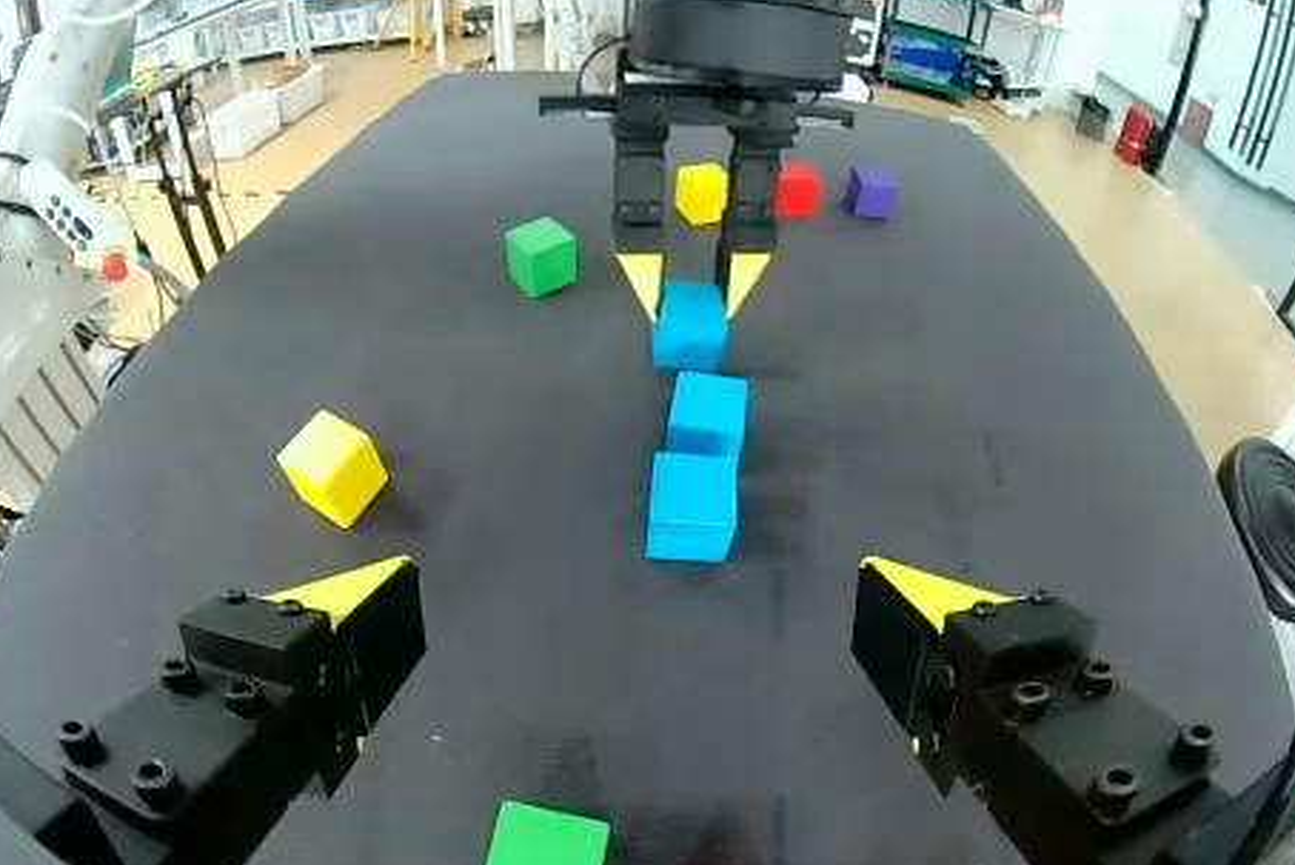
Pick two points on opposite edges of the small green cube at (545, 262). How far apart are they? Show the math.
Physical size ≈ 3.9 cm
Endpoints: (531, 224), (555, 288)
Apparent size = sqrt((555 - 531)^2 + (288 - 224)^2) = 68 px
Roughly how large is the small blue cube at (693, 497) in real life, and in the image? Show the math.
Physical size ≈ 3.9 cm
Endpoints: (689, 560), (697, 457)
Apparent size = sqrt((697 - 689)^2 + (560 - 457)^2) = 103 px
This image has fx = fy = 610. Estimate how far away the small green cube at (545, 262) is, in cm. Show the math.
Depth = focal length * physical size / apparent size = 610 * 3.9 / 68 = 35.0 cm
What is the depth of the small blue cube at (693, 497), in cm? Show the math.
Depth = focal length * physical size / apparent size = 610 * 3.9 / 103 = 23.1 cm
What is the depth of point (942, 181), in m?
0.505
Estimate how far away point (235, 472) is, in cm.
22.8
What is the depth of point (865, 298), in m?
0.355
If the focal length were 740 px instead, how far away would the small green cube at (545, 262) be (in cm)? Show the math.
Depth = focal length * physical size / apparent size = 740 * 3.9 / 68 = 42.4 cm
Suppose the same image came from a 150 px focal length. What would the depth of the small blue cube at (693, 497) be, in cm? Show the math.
Depth = focal length * physical size / apparent size = 150 * 3.9 / 103 = 5.7 cm
